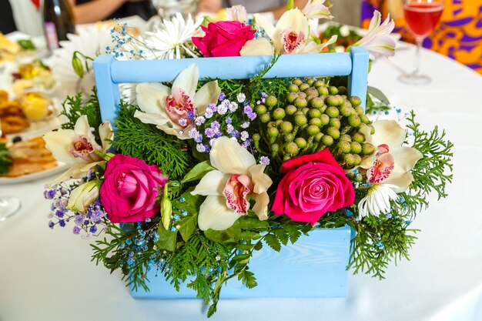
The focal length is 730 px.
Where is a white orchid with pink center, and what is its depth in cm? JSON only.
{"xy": [284, 36], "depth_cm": 79.7}
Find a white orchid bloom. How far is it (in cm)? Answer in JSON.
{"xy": [232, 186], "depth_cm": 70.6}
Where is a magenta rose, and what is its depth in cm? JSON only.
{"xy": [312, 188], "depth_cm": 67.9}
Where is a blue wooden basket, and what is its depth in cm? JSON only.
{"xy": [266, 264], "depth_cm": 77.9}
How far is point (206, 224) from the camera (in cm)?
71.4
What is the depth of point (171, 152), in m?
0.74
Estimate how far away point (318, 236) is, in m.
0.75
